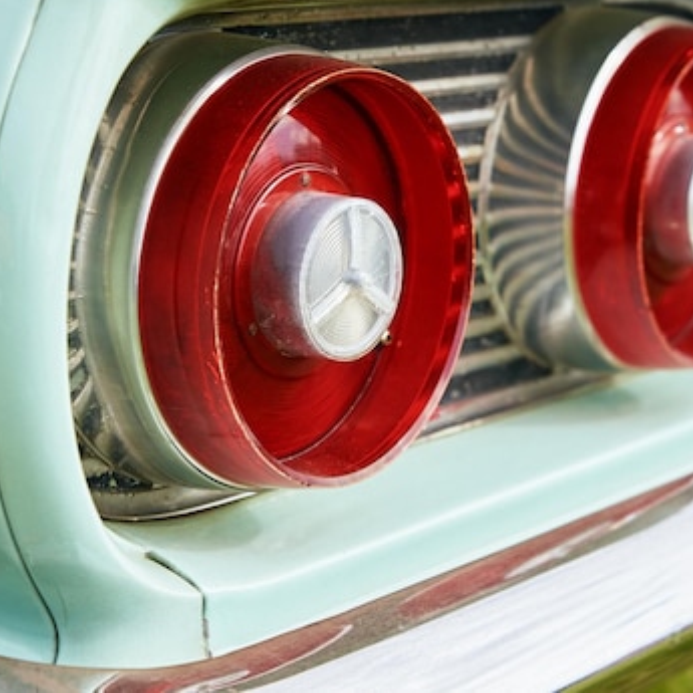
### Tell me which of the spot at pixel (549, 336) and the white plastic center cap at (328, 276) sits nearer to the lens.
The white plastic center cap at (328, 276)

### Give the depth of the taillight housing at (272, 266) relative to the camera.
41.1 in

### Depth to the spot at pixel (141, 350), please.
40.8 in

